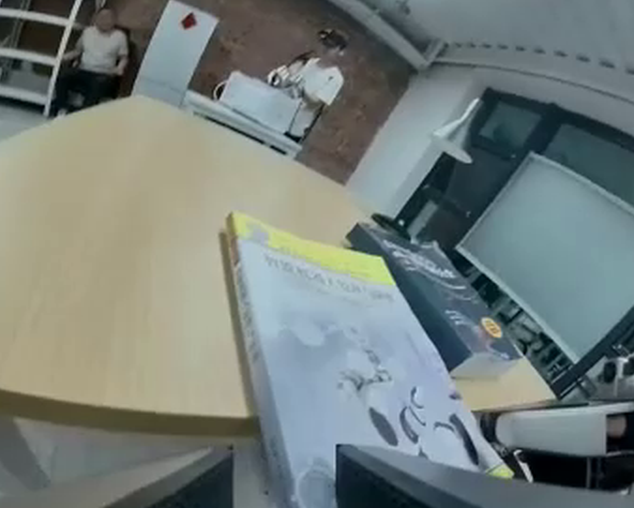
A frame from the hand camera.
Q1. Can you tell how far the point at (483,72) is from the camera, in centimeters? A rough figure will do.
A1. 284 cm, roughly.

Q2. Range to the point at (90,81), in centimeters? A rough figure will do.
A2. Maybe 211 cm.

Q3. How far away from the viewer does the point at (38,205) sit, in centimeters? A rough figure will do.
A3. About 15 cm.

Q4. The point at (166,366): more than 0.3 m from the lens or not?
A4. No

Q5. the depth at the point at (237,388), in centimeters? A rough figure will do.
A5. About 13 cm.

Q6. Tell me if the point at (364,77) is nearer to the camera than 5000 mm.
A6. Yes

